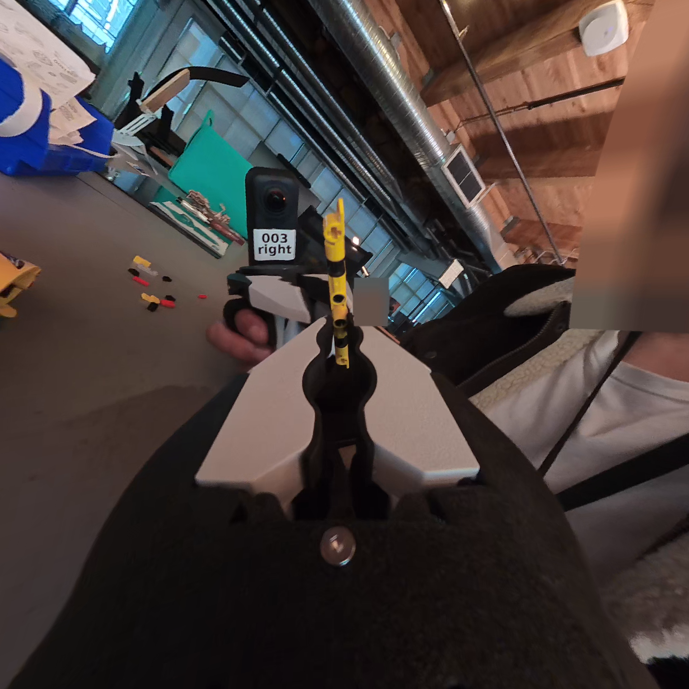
| estimated depth of the long yellow lego beam at (337,283) | 12.1 centimeters |
| nearer of the point at (557,212) and the blue bin at (37,141) | the blue bin at (37,141) |
| depth reading for the point at (234,190) | 120.6 centimeters |
| camera depth of the point at (92,222) | 37.9 centimeters |
| distance camera to the point at (533,36) | 225.5 centimeters |
